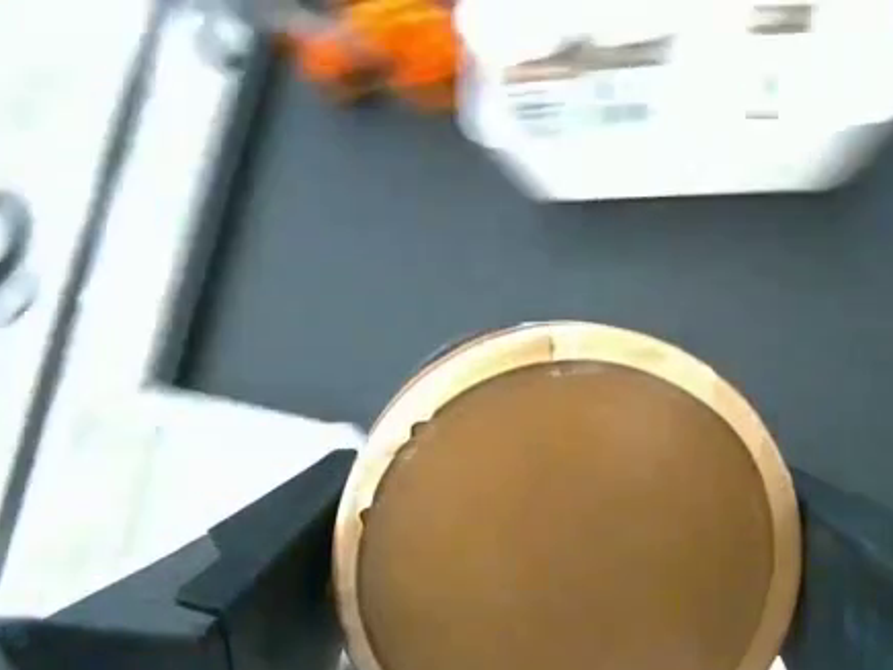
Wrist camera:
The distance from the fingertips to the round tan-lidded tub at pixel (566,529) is 3.1 cm.
